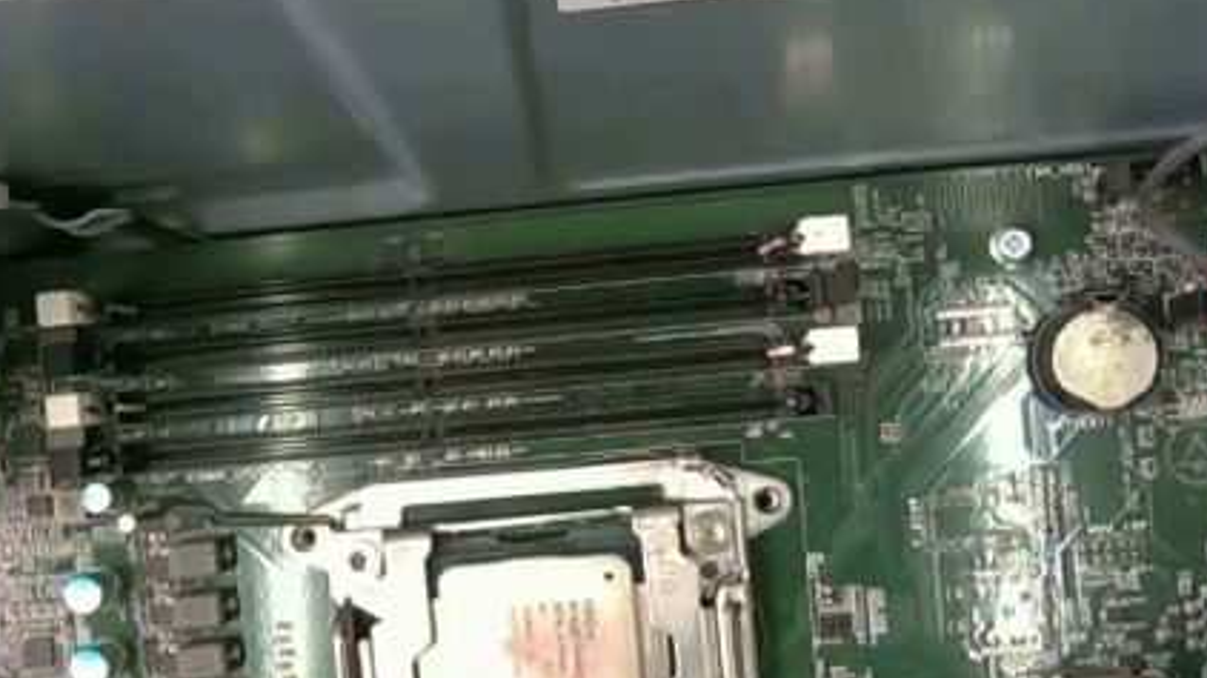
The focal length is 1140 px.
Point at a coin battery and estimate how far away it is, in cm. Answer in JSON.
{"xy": [1091, 353], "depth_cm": 21.7}
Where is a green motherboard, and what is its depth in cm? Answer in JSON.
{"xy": [971, 567], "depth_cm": 22.4}
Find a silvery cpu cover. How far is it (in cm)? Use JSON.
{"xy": [710, 616], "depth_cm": 22.1}
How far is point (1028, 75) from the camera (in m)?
0.17
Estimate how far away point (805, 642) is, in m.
0.23
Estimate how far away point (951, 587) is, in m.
0.22
